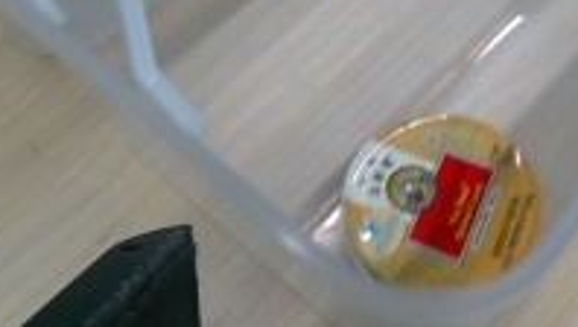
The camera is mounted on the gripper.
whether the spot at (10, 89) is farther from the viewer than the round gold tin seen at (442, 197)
yep
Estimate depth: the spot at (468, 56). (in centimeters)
approx. 27.1 cm
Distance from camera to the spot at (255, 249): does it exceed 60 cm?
nope
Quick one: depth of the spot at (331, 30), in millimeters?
approx. 287 mm
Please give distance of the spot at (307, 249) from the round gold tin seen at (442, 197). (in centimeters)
approx. 5.7 cm
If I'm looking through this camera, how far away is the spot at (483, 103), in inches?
approx. 10.2 in
